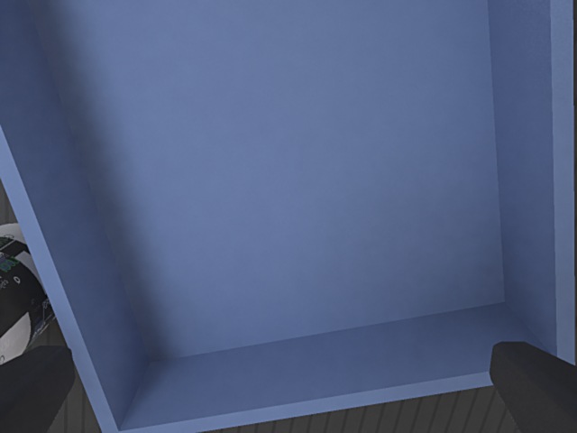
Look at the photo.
extra camera distance the bin near (290,197) compared to pixel (4,82)	0.057 metres
depth of pixel (365,236)	0.249 metres
farthest of pixel (400,420) and pixel (497,217)	pixel (400,420)
pixel (299,306) camera depth	0.262 metres
pixel (447,57) distance from lens	0.220 metres
est. distance pixel (365,236) to the bin near (290,197)	0.045 metres
